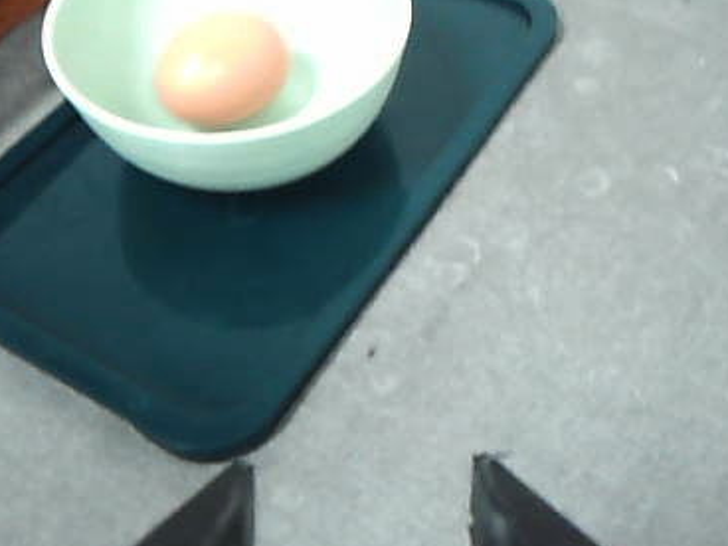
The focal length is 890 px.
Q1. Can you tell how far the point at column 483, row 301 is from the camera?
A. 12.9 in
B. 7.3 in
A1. A. 12.9 in

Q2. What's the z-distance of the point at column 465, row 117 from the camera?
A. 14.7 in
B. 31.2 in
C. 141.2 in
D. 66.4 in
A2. A. 14.7 in

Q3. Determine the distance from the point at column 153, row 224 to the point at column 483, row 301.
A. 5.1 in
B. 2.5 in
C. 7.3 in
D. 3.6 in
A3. A. 5.1 in

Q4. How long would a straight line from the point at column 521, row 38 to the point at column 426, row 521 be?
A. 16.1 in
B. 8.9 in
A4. B. 8.9 in

